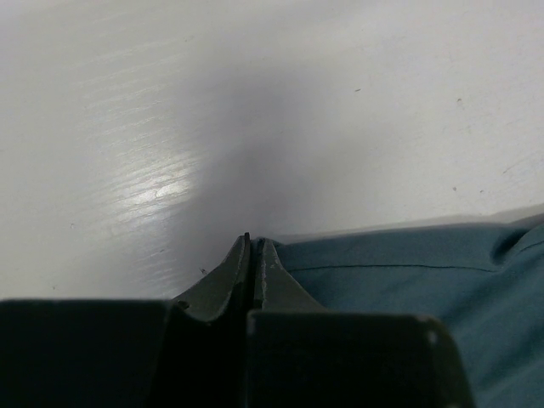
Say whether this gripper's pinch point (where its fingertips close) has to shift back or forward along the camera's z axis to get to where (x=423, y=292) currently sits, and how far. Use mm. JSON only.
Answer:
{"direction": "forward", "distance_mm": 24}

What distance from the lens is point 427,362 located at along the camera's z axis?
0.097 ft

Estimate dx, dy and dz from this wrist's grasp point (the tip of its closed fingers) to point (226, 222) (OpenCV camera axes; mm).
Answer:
(-15, -10, 7)

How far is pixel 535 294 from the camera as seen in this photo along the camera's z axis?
7.06 inches

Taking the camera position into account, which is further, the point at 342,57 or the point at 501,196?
the point at 501,196

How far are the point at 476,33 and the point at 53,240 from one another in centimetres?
22.2

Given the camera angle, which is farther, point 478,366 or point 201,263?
point 478,366

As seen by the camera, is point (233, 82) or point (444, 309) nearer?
point (233, 82)

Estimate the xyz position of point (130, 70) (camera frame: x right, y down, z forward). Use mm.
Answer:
(-60, -58, 141)

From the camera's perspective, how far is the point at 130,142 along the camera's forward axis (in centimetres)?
14.5

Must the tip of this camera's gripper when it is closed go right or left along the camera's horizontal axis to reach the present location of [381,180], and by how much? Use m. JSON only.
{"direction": "right", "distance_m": 0.061}

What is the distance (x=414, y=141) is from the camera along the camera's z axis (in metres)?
0.16

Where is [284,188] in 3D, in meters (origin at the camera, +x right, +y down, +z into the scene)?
(0.006, -0.008, 0.158)

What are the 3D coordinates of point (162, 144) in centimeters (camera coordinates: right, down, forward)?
(-4.8, -2.8, 14.7)

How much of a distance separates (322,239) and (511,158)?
110mm

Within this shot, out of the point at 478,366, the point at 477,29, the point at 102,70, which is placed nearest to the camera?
the point at 102,70

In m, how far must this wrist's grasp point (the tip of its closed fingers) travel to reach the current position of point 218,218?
0.02

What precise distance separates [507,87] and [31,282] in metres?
0.25

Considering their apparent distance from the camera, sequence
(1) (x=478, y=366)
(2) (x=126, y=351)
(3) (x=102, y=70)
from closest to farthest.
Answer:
1. (2) (x=126, y=351)
2. (3) (x=102, y=70)
3. (1) (x=478, y=366)

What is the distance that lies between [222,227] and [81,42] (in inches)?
3.87

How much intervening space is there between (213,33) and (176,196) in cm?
7.3

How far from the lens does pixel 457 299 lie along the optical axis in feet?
0.58

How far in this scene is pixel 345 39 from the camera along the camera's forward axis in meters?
0.15

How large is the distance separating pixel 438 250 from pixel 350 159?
0.219ft

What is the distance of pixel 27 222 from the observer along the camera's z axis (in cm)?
14.3

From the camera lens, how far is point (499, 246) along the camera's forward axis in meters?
0.17

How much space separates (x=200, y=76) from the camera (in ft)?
0.48
